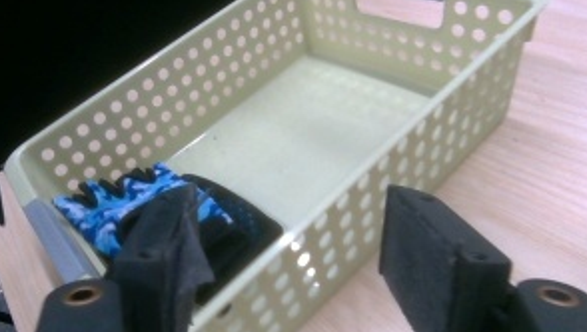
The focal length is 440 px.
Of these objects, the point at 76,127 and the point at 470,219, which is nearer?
the point at 470,219

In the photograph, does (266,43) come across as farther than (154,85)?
Yes

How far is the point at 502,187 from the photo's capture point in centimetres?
28.1

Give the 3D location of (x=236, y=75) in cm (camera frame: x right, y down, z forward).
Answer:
(-5.1, -7.9, 38.2)

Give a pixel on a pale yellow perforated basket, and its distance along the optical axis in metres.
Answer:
[358, 213], 0.224 metres

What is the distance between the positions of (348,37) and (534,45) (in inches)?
5.71

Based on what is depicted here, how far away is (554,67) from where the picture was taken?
1.136 feet

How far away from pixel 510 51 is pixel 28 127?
0.99m

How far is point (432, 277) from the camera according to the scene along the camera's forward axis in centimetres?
8.1

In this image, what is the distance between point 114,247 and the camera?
243 mm

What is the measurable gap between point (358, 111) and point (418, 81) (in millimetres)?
53

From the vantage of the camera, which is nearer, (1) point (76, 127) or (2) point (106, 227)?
(2) point (106, 227)

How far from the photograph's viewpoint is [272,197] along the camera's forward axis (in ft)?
1.03

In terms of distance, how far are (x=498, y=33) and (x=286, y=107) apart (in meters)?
0.17

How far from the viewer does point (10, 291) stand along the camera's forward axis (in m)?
0.30

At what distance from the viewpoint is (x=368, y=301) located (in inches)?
9.65

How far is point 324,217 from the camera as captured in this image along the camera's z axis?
20.3cm

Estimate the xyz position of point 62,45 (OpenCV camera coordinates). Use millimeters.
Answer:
(-506, -266, 917)
